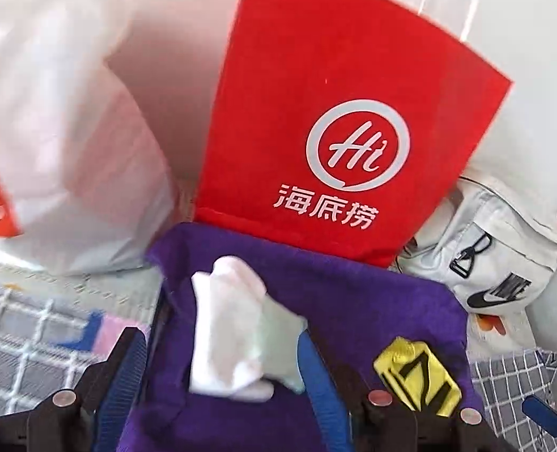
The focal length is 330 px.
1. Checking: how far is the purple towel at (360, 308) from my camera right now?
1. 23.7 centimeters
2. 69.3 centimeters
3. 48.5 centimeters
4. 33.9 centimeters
4
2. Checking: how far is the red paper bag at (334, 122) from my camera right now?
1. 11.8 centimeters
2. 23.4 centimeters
2
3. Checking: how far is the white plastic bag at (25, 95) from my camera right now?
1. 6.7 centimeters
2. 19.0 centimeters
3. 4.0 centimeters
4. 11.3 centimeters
4
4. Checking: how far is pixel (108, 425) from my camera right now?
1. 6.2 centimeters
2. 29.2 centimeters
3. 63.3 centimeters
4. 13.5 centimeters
1
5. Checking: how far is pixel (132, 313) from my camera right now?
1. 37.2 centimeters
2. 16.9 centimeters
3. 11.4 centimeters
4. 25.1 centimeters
4
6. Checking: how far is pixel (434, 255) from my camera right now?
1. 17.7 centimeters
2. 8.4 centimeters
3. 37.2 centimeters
3
